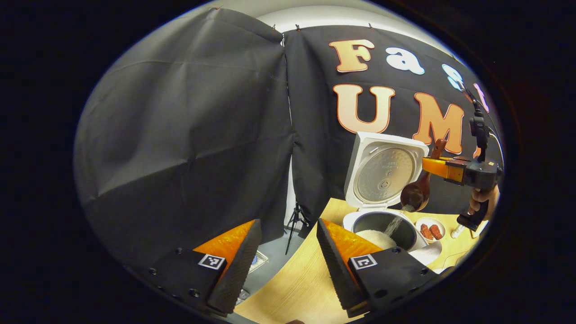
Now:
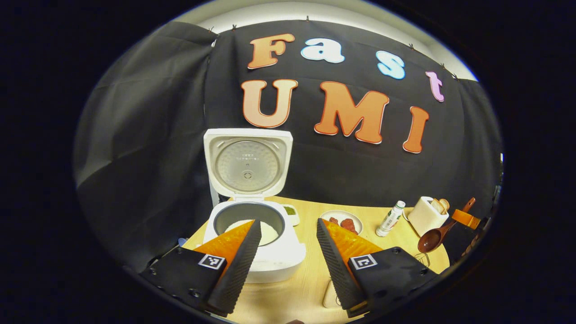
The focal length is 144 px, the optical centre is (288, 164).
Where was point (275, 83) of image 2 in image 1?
[372, 89]
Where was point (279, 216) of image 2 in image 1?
[409, 225]
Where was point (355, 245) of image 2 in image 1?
on the gripper
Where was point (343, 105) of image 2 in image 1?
[434, 117]
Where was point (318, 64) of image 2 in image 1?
[406, 74]
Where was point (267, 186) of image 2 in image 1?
[393, 196]
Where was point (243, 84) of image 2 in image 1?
[335, 88]
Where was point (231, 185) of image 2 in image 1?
[363, 195]
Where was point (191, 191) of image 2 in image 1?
[272, 198]
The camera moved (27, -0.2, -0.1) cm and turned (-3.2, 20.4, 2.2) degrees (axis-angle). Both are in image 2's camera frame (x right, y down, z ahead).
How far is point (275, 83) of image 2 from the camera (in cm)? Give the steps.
Match in image 1: (372, 89)
Lens distortion: too large to triangulate
Depth by eye ≈ 64.6 cm
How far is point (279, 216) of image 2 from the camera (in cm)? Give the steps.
Match in image 1: (409, 225)
Lens distortion: too large to triangulate
Depth by eye ≈ 41.2 cm
